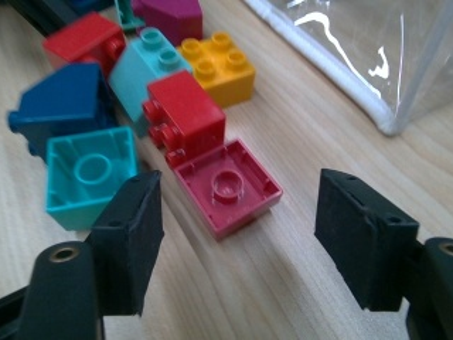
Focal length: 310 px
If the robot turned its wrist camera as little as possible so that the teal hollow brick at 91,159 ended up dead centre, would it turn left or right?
Left

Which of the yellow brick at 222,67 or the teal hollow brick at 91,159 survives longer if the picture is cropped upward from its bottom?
The yellow brick

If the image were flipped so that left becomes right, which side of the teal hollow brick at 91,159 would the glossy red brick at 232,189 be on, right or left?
Left

